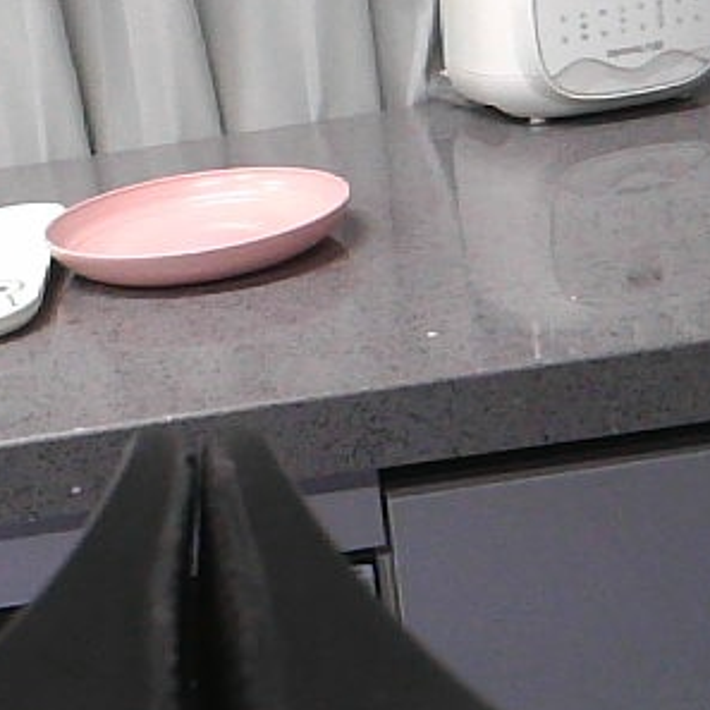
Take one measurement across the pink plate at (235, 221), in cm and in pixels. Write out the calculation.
Physical size ≈ 19.0 cm
Edges: (50, 248), (344, 206)
Size in pixels = √((344 - 50)² + (248 - 206)²) = 297 px
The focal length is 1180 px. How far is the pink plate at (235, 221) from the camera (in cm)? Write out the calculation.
Depth = focal length × physical size / size in pixels = 1180 × 19.0 / 297 = 75.5 cm
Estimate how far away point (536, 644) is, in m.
0.569
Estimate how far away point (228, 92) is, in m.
1.149
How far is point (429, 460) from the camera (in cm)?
52.9
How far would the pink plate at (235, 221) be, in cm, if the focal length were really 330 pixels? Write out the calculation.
Depth = focal length × physical size / size in pixels = 330 × 19.0 / 297 = 21.1 cm
